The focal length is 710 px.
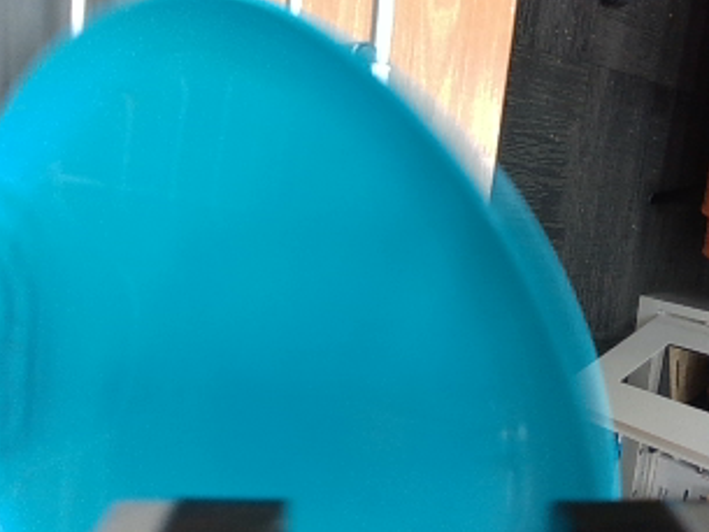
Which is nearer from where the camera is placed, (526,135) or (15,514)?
(15,514)

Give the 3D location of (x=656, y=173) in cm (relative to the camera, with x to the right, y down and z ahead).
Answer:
(71.7, -22.1, 169.0)

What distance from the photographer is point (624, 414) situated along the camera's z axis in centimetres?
146.2

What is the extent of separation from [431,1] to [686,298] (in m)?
1.706

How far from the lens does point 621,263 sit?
1671mm

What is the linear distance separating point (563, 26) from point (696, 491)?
1151 mm

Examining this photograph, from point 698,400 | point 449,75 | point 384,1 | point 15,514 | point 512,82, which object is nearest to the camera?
point 15,514

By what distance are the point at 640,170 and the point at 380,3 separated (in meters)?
1.501

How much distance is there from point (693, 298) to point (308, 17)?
1.787 m

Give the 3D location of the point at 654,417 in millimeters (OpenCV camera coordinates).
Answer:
(610, 307, 1454)

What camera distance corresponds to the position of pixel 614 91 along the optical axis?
154.4cm

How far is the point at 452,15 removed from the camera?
325mm

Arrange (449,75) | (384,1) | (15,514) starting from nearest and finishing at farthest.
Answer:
(15,514), (384,1), (449,75)

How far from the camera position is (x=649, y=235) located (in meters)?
1.718

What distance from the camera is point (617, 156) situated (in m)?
1.588

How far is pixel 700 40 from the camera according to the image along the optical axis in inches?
67.36

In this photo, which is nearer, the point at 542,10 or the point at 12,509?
the point at 12,509

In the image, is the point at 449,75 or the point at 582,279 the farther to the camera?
the point at 582,279

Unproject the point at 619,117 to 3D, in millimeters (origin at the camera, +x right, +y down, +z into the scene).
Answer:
(585, -329, 1571)

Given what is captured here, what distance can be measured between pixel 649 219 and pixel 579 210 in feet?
0.892

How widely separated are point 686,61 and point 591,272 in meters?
0.568

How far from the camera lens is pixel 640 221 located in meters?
1.684

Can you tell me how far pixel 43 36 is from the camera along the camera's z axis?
0.673 ft
